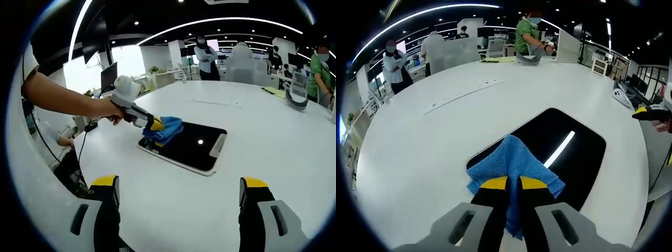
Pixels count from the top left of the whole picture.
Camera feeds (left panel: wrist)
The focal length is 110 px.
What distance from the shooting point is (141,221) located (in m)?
0.134

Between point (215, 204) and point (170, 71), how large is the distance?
4794 mm

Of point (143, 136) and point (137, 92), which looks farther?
point (143, 136)

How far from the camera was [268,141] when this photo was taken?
22.3cm

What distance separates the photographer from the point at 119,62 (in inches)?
148.41

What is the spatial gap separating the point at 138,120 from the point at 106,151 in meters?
0.176

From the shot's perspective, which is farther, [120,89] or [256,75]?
[256,75]

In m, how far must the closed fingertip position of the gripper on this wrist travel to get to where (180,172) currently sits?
0.098

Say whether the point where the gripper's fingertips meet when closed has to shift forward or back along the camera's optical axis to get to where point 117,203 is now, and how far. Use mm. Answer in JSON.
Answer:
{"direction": "back", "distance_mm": 57}

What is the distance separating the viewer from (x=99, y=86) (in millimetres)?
3355

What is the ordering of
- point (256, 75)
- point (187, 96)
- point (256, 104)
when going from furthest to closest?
point (256, 75)
point (187, 96)
point (256, 104)

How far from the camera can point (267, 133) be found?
250 millimetres

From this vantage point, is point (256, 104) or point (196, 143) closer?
point (196, 143)

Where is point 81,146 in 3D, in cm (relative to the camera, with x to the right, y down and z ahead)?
(-44.3, 8.1, 37.9)

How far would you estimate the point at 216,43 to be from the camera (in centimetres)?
205.0

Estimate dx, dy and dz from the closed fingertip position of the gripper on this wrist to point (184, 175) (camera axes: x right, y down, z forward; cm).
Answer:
(0.7, 3.9, 8.2)

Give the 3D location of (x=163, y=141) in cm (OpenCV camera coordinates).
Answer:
(-3.3, 3.6, 30.8)

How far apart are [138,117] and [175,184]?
18.6 cm

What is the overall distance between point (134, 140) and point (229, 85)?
828 millimetres

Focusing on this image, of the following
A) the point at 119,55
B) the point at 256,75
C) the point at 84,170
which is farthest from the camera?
the point at 119,55

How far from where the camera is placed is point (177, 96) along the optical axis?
675mm

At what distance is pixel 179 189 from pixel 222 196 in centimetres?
8.0

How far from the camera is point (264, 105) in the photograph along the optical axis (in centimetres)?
40.1

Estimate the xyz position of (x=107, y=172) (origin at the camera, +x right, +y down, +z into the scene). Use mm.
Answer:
(-179, 117, 238)

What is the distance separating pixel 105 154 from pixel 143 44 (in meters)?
6.090

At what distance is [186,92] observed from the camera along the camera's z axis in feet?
2.412

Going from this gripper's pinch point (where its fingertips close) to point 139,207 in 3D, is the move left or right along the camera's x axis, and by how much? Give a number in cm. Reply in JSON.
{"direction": "left", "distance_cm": 7.7}
